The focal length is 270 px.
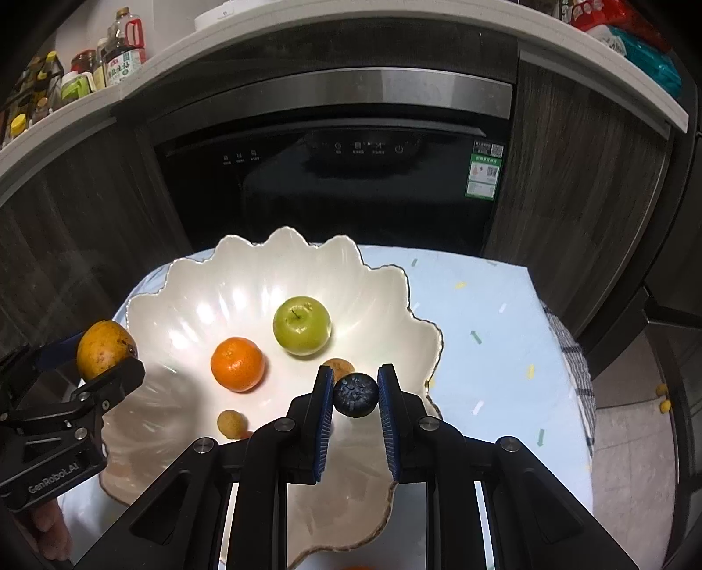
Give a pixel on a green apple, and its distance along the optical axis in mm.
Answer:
(302, 325), 203 mm

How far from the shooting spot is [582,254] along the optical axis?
350 mm

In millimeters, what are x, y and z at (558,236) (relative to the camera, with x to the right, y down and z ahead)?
(335, -107, 344)

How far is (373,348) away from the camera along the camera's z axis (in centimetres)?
21.5

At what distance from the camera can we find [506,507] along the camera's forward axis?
44 mm

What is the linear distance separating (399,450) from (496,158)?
0.37 meters

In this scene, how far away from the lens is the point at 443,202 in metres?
0.36

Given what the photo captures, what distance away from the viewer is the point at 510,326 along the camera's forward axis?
0.780 ft

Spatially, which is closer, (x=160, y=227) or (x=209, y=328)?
(x=209, y=328)

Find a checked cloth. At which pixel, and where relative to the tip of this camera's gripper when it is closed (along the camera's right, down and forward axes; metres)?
[574,372], offset (0.219, 0.034, 0.069)

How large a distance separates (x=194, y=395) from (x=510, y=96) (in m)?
0.48

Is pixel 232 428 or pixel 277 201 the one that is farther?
pixel 277 201

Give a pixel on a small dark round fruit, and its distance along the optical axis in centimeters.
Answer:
(355, 393), 10.7 centimeters

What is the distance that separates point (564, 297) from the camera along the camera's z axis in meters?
0.43

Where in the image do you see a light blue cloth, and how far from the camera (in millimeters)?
(492, 325), 243 millimeters

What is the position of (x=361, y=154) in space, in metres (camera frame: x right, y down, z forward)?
(0.008, -0.201, 0.330)

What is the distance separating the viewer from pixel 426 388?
151 mm

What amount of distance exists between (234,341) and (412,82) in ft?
1.11

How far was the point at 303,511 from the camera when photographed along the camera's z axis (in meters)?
0.13

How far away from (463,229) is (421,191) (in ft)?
0.30

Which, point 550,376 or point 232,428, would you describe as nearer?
point 232,428
